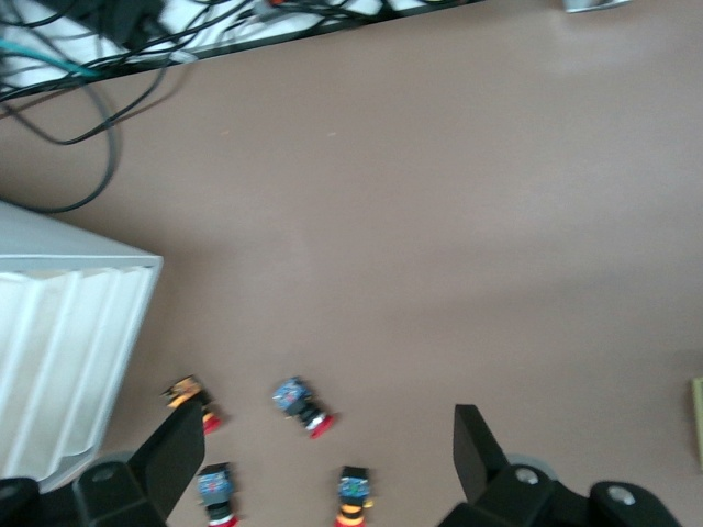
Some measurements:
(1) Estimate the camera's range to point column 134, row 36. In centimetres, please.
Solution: 55.2 centimetres
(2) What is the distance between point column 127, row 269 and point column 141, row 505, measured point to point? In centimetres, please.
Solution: 46.6 centimetres
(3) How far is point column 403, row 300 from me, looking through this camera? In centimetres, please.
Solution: 55.2 centimetres
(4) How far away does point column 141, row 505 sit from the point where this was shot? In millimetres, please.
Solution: 88 millimetres
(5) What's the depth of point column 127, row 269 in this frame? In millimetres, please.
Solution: 495 millimetres
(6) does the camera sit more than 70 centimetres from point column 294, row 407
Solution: no
